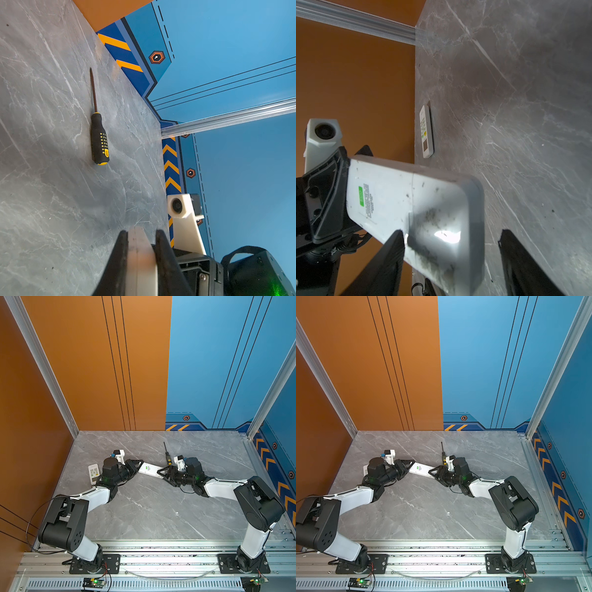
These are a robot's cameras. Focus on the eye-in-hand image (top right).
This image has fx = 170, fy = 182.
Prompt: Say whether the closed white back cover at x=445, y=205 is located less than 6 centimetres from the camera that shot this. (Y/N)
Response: N

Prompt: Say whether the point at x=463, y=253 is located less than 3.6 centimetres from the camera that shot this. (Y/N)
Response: N

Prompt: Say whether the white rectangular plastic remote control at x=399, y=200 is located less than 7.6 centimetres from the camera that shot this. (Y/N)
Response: N

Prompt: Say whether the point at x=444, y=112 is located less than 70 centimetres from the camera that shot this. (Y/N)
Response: Y

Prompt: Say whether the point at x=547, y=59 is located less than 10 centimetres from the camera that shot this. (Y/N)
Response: N

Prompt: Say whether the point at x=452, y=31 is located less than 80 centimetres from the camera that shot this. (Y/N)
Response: Y

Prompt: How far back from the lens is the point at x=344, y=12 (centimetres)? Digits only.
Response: 53.2

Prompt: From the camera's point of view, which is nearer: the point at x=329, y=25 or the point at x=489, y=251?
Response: point at x=489, y=251

